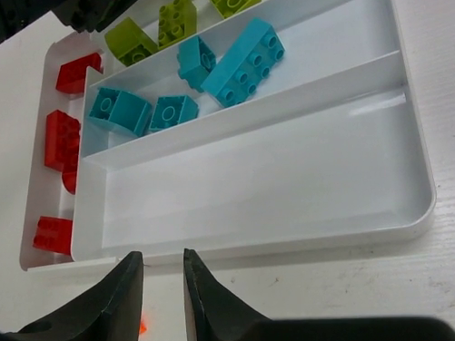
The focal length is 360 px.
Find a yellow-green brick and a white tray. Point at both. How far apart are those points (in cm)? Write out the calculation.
Yellow-green brick: at (128, 41), depth ≈ 33.2 cm
White tray: at (317, 163), depth ≈ 24.3 cm
Difference in the image plane ≈ 18.9 cm
Depth difference = 33.2 - 24.3 = 8.9 cm
Straight-line distance = √(difference in the image plane² + depth difference²) = √(18.9² + 8.9²) = 20.9 cm
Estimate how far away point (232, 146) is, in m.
0.286
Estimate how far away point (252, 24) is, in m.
0.262
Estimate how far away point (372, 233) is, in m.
0.189
